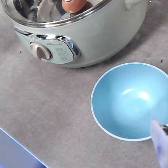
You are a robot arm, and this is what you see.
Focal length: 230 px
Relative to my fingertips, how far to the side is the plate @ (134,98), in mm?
98 mm to the right.
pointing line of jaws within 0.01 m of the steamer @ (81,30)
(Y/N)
N.
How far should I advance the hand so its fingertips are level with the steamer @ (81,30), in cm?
Around 22.5 cm.
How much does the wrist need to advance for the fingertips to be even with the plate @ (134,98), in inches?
Around 8.8 in.
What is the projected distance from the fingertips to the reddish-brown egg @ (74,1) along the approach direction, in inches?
Around 12.9 in.
